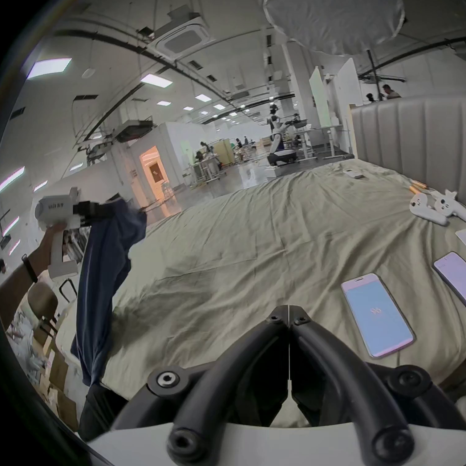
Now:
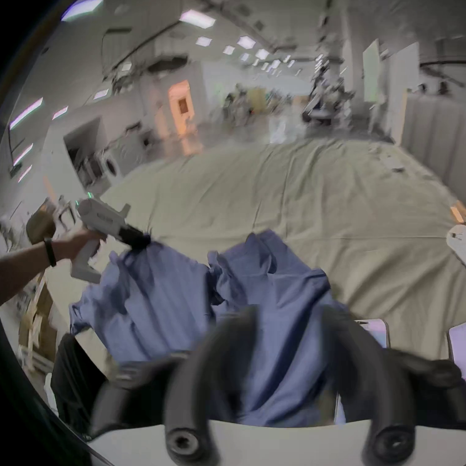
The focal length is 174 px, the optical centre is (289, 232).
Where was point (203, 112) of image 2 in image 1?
[176, 175]
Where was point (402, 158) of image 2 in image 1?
[361, 167]
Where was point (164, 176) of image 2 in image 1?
[162, 234]
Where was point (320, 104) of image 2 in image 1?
[282, 143]
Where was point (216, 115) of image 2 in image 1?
[189, 174]
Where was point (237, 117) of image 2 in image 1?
[210, 172]
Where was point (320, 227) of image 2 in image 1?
[307, 233]
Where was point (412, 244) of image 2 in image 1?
[381, 222]
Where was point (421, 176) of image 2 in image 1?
[379, 174]
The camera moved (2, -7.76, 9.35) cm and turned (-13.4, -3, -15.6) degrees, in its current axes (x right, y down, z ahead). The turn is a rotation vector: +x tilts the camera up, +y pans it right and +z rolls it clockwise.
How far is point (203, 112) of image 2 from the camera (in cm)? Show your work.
In image 1: (176, 175)
Lens distortion: too large to triangulate
Depth ≈ 519.8 cm
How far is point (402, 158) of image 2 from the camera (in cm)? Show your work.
In image 1: (361, 167)
Lens distortion: too large to triangulate
Depth ≈ 65.9 cm
